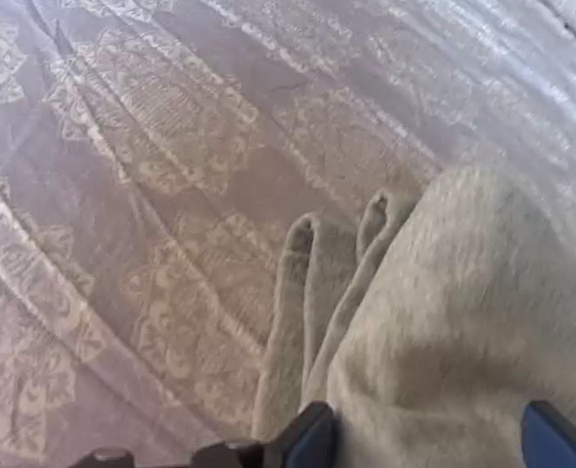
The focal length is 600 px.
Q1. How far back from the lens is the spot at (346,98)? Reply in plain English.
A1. Estimated at 353 mm.

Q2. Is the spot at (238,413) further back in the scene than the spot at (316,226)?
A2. Nope

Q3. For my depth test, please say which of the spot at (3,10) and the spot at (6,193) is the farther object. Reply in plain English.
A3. The spot at (3,10) is more distant.

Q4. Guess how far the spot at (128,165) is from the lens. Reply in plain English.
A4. It's roughly 245 mm from the lens.

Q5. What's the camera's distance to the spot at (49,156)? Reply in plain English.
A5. About 226 mm from the camera.

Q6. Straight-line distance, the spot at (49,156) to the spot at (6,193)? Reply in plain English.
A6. Estimated: 27 mm.

